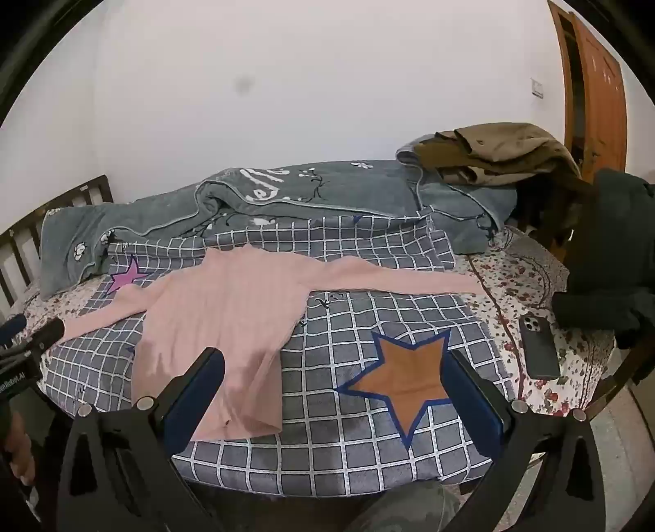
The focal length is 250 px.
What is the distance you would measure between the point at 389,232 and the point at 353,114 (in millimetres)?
550

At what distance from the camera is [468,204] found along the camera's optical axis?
1.951ft

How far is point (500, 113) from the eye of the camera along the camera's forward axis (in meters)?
0.793

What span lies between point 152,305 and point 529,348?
2.546ft

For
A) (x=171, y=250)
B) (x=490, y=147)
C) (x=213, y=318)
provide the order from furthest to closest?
(x=171, y=250) → (x=490, y=147) → (x=213, y=318)

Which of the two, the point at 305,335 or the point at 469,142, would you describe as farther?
the point at 469,142

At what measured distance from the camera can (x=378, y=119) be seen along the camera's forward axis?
84.7cm

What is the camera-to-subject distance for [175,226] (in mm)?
648

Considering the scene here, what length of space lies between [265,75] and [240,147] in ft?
1.081

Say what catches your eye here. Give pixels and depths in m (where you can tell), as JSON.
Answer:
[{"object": "smartphone", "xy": [538, 348], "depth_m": 0.331}, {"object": "grey checked blanket", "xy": [369, 327], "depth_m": 0.403}, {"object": "wooden door", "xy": [594, 82]}]

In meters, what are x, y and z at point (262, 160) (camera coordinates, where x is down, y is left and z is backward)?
(-0.488, 0.289, -0.930)

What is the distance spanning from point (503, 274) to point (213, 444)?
28.06 inches

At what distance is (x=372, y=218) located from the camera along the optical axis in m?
0.634

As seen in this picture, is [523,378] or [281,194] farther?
[281,194]

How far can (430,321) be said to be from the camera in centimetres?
41.3

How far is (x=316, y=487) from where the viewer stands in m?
0.226

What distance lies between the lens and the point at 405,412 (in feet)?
0.933

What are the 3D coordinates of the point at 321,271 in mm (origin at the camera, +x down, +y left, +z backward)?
(-18, 26, -567)
